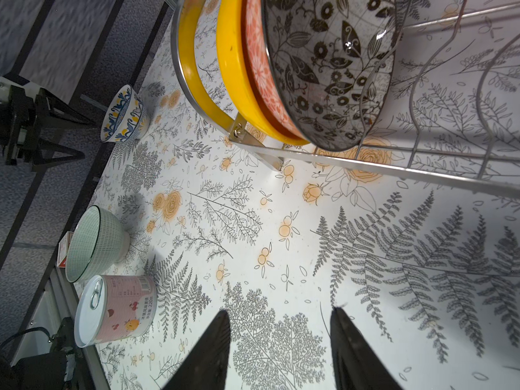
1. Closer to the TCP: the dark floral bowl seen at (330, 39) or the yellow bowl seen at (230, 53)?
yellow bowl
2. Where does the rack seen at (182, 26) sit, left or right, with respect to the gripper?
left
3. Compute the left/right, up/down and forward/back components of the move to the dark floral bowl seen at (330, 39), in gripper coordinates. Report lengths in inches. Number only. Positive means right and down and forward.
1.5, -4.5, 5.3
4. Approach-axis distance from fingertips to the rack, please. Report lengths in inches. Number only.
4.4
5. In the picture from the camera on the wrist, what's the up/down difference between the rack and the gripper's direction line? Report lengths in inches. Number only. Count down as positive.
-4.6
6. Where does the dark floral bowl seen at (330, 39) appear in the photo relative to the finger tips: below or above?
above
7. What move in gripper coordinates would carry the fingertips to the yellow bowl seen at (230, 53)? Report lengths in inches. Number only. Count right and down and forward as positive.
-1.1, -3.9, 2.9
